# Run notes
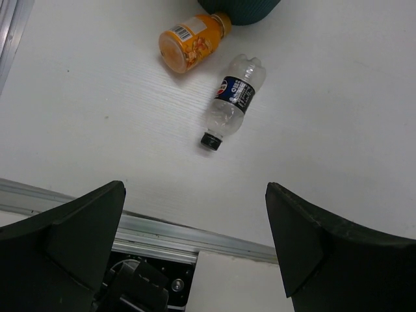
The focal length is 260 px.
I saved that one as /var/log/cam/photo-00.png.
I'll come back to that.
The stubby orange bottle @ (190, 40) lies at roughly 35.5 centimeters from the camera.
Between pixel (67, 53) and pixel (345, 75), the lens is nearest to pixel (67, 53).
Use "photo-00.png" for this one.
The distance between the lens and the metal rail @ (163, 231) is 41.6 centimeters.
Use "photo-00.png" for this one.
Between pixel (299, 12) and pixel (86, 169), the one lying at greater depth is pixel (299, 12).
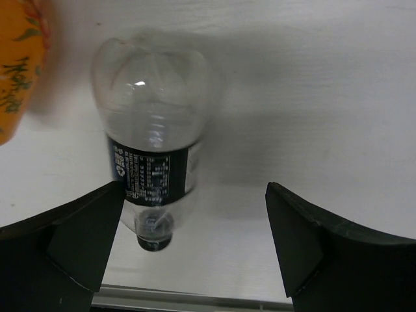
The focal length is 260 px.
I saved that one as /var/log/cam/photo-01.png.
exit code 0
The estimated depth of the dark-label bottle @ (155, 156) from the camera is 13.0 centimeters.
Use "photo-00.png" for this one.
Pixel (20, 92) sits 38.1 centimeters from the camera.
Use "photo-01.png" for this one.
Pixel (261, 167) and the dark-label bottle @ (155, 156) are 9.5 centimeters apart.
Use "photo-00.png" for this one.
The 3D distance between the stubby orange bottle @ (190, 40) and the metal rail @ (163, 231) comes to 29.4 centimeters.
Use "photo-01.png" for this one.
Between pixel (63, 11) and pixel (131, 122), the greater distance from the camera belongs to pixel (63, 11).
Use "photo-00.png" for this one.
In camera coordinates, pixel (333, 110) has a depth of 47.3 centimeters.
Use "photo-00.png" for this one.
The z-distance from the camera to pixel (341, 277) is 6.7 centimeters.
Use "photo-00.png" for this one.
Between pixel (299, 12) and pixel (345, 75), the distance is 14.5 centimeters.
